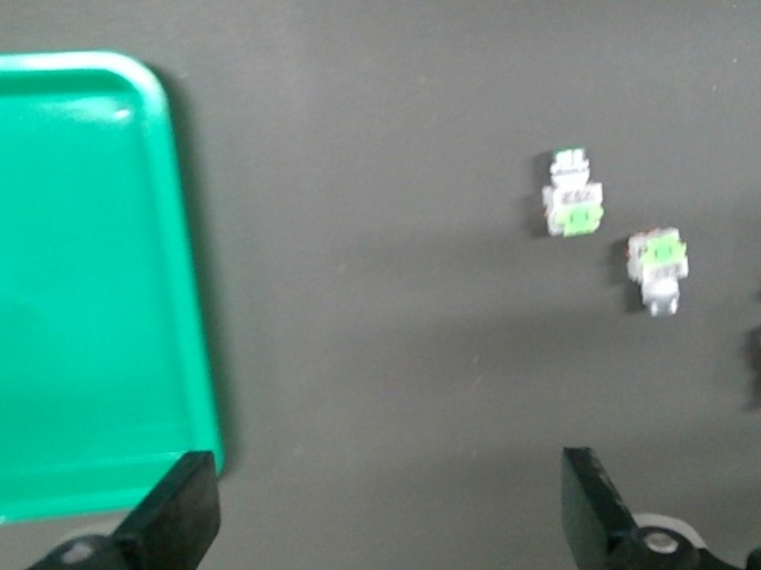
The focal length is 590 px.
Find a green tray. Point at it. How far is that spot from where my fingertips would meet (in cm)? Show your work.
Where the fingertips would meet: pixel (392, 488), depth ≈ 16.4 cm
Green tray: pixel (74, 381), depth ≈ 45.4 cm
Ahead = object depth - fingertip depth = 45.4 - 16.4 = 29.0 cm
Right of the fingertips ≈ -26.4 cm
Down from the fingertips ≈ 2.8 cm
Straight-line distance = √(ahead² + right² + down²) = √(29.0² + (-26.4)² + 2.8²) = 39.3 cm
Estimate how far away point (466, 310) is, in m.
0.477
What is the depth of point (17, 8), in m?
0.393
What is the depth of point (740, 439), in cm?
53.4
